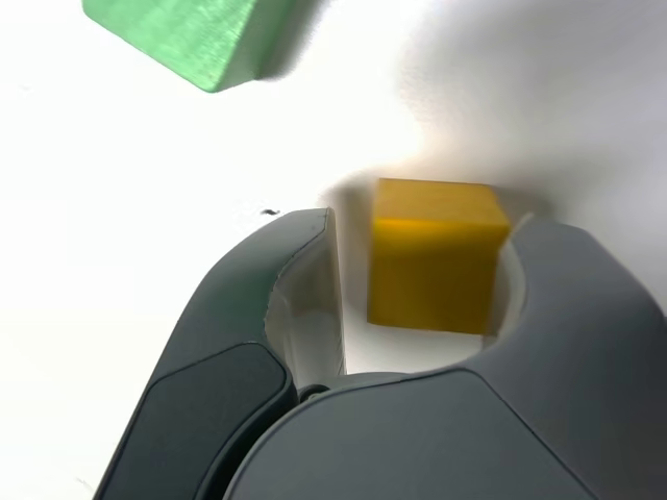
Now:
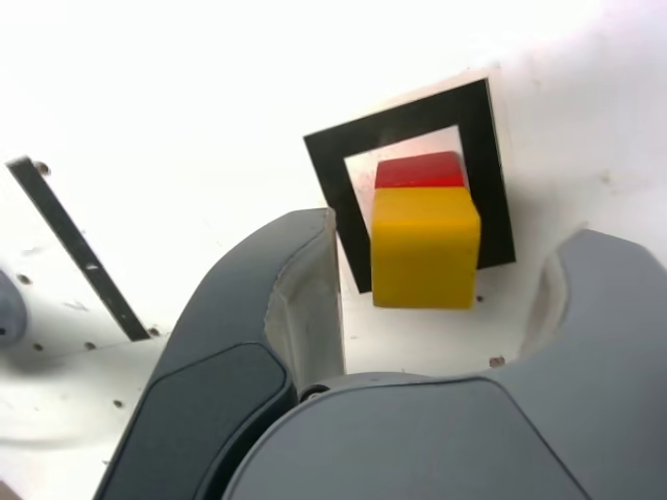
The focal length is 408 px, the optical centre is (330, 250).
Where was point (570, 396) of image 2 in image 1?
on the gripper
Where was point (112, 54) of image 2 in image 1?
out of view
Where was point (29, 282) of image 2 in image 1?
out of view
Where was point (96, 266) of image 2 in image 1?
out of view
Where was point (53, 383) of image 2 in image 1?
out of view
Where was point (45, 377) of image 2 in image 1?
out of view
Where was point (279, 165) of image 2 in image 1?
hidden
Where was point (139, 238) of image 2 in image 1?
out of view
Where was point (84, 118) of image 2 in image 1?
out of view
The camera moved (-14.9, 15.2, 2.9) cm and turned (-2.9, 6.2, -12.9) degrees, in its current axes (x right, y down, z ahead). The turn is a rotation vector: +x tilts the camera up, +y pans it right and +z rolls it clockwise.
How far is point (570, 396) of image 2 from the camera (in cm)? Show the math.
In image 1: it moves with the camera, so can't triangulate
Estimated depth ≈ 5.8 cm
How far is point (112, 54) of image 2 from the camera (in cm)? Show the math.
In image 1: out of view, so can't triangulate
Estimated depth ≈ 21.6 cm
